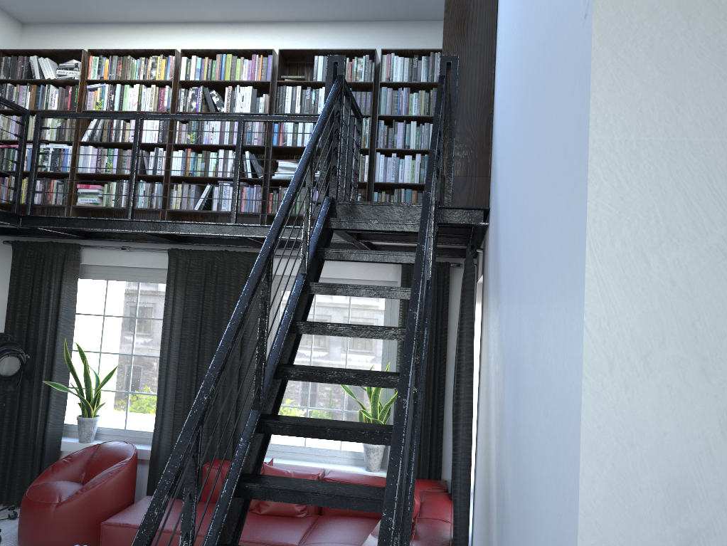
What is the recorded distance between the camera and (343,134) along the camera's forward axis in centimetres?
403

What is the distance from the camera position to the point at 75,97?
18.6ft

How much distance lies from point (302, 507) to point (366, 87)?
3.46 meters

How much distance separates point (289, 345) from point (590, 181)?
2057 millimetres

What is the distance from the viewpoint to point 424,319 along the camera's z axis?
259cm

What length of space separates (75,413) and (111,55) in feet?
11.0

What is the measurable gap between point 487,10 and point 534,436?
2887 millimetres

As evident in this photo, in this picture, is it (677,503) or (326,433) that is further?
(326,433)

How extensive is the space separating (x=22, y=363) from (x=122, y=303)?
1.05 meters

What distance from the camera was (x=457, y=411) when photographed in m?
3.69

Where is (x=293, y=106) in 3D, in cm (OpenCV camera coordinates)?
(-60, -144, 538)

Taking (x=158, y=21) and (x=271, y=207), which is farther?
(x=158, y=21)

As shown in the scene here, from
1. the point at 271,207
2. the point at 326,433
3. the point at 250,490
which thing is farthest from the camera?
the point at 271,207

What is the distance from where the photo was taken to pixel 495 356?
233cm

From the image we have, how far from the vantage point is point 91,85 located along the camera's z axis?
566 cm

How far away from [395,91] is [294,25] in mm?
1251

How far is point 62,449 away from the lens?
5.71 m

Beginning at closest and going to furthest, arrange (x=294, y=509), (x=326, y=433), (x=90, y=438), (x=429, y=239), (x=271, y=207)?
1. (x=326, y=433)
2. (x=429, y=239)
3. (x=294, y=509)
4. (x=271, y=207)
5. (x=90, y=438)

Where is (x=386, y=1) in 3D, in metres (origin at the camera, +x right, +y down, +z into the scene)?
(0.19, -2.28, 5.20)

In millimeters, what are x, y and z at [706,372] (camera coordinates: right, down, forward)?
(392, 114, 725)

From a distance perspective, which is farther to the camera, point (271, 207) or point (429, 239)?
point (271, 207)

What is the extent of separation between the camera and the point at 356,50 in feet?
17.5

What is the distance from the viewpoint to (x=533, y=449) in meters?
1.15
